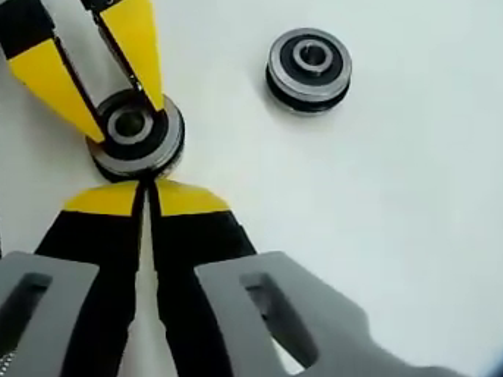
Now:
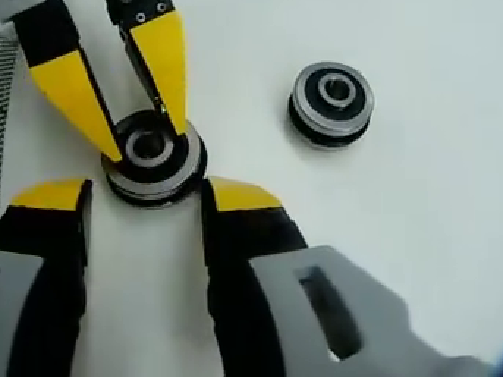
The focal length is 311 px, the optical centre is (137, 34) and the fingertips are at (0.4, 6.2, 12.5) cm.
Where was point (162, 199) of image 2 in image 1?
[146, 174]
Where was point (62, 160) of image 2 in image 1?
[50, 147]
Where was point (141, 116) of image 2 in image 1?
[121, 96]
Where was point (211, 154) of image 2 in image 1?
[188, 129]
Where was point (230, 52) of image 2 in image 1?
[205, 25]
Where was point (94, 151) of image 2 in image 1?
[79, 135]
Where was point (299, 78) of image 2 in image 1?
[274, 46]
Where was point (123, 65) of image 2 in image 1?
[101, 48]
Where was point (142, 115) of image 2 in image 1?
[122, 94]
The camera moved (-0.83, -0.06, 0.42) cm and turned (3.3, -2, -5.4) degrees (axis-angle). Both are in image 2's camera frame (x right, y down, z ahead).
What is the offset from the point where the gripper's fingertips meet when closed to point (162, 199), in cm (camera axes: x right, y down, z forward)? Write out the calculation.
Same point in image 1: (146, 174)
Lens distortion: too large to triangulate
Estimated depth ~ 10.9 cm
Right of the camera ~ 1.0 cm
Down from the camera ~ 6.4 cm
Offset = (right, down, depth) - fingertips = (1.0, 6.4, 10.9) - (0.4, 6.2, 12.5) = (0.6, 0.2, -1.6) cm
If I closed now, would that point be between the fingertips? yes
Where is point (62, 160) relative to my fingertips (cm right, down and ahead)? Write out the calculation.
Same point in image 1: (50, 147)
Lens distortion: too large to triangulate
Estimated depth ~ 14.3 cm
Right of the camera ~ -3.7 cm
Down from the camera ~ 6.3 cm
Offset = (right, down, depth) - fingertips = (-3.7, 6.3, 14.3) - (0.4, 6.2, 12.5) = (-4.1, 0.1, 1.8) cm
If I closed now, would that point be between the fingertips? no
